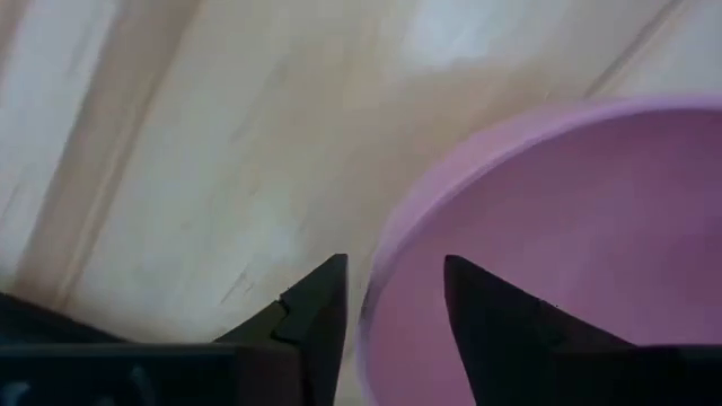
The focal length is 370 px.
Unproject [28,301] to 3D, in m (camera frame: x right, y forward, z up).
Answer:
(-0.170, 0.184, -0.048)

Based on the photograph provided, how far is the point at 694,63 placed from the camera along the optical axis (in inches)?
5.87

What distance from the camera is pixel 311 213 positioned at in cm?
17.0

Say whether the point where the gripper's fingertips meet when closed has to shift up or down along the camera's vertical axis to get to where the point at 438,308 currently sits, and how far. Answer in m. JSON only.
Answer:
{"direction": "down", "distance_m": 0.021}

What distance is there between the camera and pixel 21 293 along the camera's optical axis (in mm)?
181

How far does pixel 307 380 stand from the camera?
60mm

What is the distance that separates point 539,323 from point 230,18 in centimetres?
13.9

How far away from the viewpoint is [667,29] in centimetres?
14.3

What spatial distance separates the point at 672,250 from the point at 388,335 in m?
0.12

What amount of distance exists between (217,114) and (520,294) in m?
0.13

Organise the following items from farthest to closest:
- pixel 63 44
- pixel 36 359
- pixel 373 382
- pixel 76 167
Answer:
pixel 76 167 → pixel 63 44 → pixel 373 382 → pixel 36 359

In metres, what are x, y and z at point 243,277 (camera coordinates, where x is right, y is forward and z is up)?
(-0.061, 0.184, -0.036)

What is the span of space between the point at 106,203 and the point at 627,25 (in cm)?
23.1

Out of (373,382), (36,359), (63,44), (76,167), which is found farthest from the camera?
(76,167)

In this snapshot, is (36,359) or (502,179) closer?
(36,359)

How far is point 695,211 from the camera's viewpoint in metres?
0.13

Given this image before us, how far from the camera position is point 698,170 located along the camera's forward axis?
4.54 inches

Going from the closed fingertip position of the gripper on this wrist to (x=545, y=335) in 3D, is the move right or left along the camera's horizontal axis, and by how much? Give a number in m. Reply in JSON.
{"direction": "right", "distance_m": 0.020}

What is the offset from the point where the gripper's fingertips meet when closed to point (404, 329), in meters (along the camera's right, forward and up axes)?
(0.004, 0.020, -0.025)

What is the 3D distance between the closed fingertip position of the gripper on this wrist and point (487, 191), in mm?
50

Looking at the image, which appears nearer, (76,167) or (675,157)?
(675,157)

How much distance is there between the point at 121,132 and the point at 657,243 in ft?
0.72

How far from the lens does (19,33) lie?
0.13 m

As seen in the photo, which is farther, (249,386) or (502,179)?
(502,179)

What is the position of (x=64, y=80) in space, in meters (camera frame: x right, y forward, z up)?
(-0.116, 0.140, 0.049)

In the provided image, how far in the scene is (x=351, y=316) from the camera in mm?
198

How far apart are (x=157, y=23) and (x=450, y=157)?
0.408 ft
